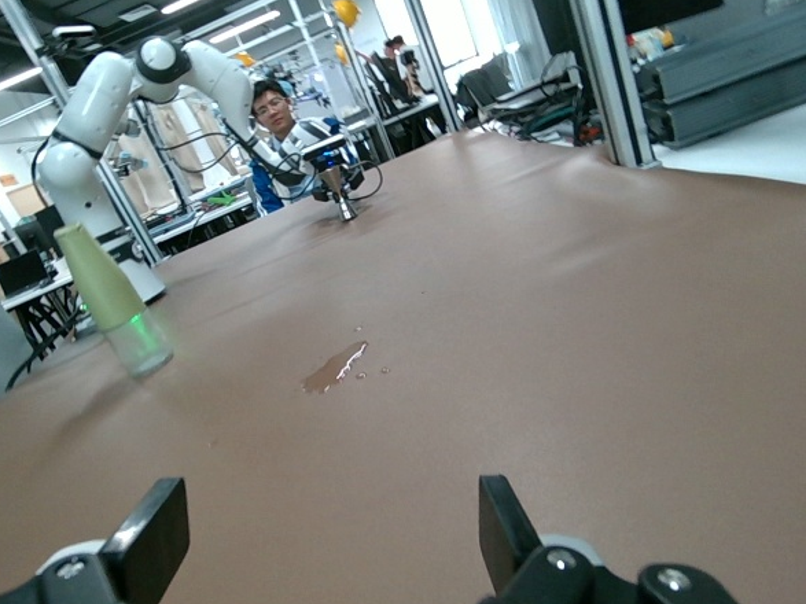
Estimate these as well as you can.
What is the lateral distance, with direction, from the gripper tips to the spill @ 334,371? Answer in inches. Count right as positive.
-1
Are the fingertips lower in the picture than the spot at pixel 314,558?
no
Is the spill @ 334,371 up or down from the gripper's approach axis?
down
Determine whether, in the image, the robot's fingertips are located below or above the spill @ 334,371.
below
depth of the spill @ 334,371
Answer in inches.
22
